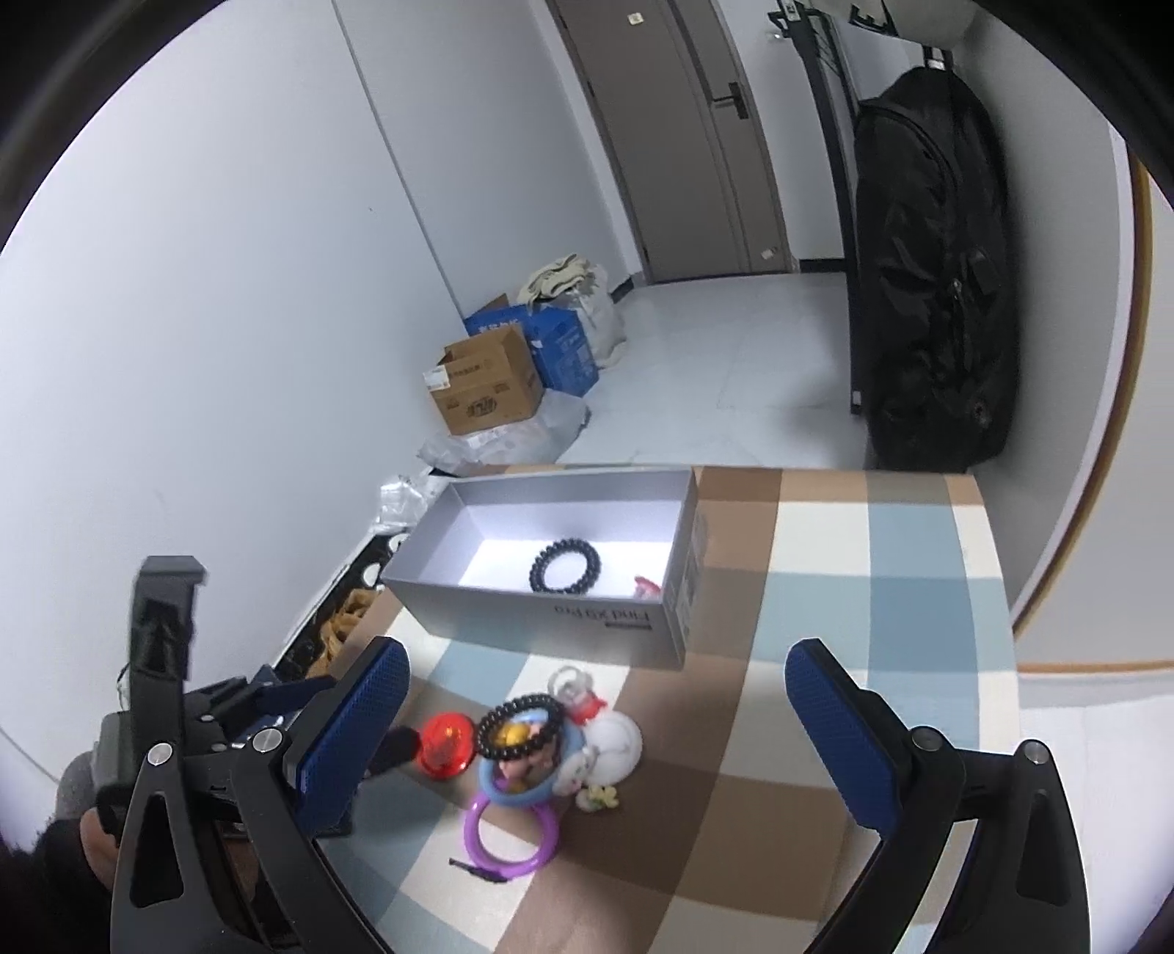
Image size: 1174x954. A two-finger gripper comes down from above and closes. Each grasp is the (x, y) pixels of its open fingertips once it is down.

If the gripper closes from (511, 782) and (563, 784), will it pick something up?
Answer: No

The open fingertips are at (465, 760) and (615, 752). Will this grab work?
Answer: Yes

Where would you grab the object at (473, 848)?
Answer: [[463, 778], [629, 762]]

